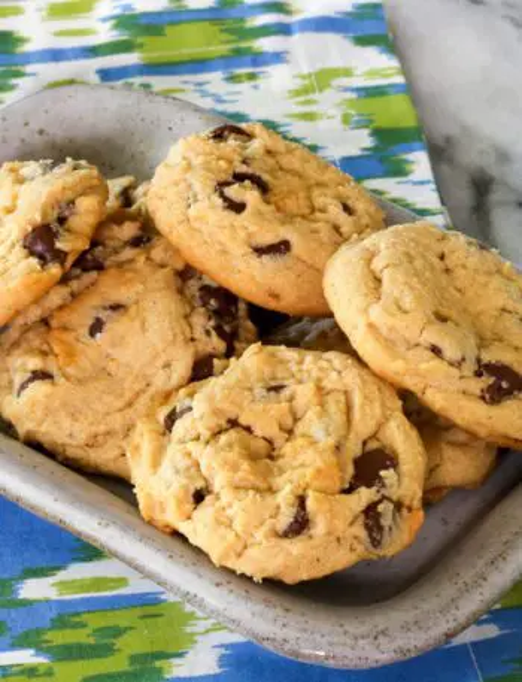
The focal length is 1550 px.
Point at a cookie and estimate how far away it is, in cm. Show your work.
Pixel: (284, 464)
Edges: (129, 458), (424, 470)
Span in pixels = sqrt((424 - 129)^2 + (470 - 458)^2) = 295 px
Actual span: about 7.2 cm
Depth = focal length * actual span / span in pixels = 1550 * 7.2 / 295 = 37.8 cm
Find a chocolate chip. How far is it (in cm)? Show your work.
Pixel: (370, 469)
Edges: (343, 491), (388, 452)
Span in pixels = sqrt((388 - 343)^2 + (491 - 452)^2) = 60 px
Actual span: about 1.4 cm
Depth = focal length * actual span / span in pixels = 1550 * 1.4 / 60 = 36.2 cm
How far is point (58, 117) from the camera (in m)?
0.49
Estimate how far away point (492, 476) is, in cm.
41.3
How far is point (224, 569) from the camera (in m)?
0.38
